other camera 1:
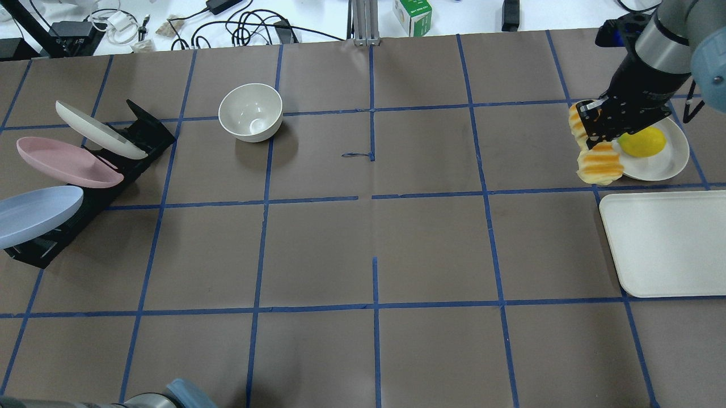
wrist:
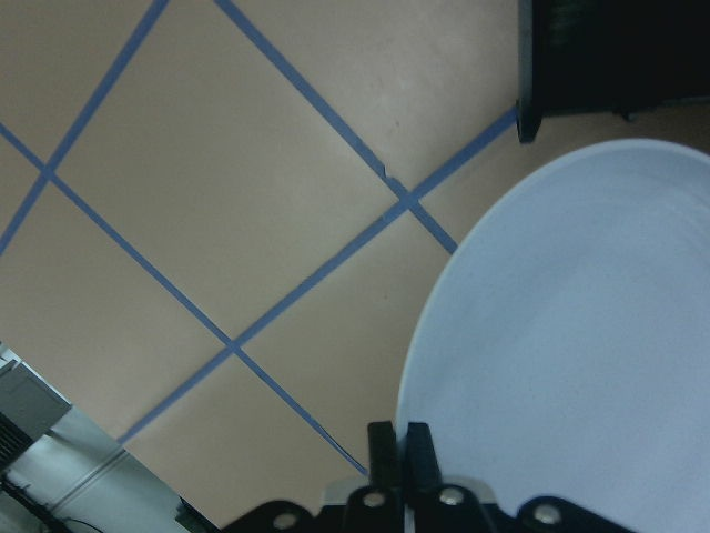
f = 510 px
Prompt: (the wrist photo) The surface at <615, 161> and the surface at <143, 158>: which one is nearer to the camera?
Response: the surface at <615, 161>

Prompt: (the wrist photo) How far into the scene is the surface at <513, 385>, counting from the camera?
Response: about 219 millimetres

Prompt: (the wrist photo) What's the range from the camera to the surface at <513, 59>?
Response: about 356 millimetres

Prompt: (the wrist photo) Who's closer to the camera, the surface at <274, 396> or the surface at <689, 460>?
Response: the surface at <689, 460>

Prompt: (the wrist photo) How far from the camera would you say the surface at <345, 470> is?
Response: about 560 millimetres

